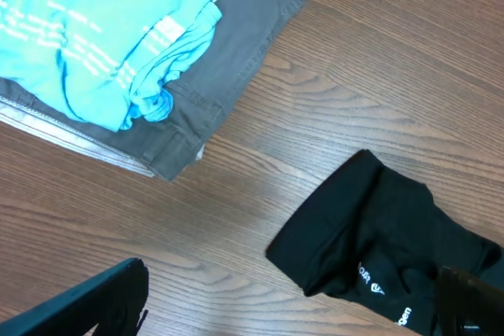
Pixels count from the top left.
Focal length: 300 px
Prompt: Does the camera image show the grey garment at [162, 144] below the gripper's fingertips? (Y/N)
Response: N.

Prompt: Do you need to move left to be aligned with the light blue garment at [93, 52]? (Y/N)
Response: Y.

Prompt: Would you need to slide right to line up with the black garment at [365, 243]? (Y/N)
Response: Y.

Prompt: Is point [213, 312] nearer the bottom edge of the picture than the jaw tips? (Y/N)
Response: Y.

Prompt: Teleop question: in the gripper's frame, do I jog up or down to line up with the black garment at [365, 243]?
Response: Down.

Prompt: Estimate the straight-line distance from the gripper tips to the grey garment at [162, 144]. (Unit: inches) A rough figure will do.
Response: About 10 in.

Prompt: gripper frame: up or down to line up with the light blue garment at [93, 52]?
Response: Up.

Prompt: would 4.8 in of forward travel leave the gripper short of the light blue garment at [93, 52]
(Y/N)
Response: Y.

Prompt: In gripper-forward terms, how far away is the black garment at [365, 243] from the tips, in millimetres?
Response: About 250 mm.

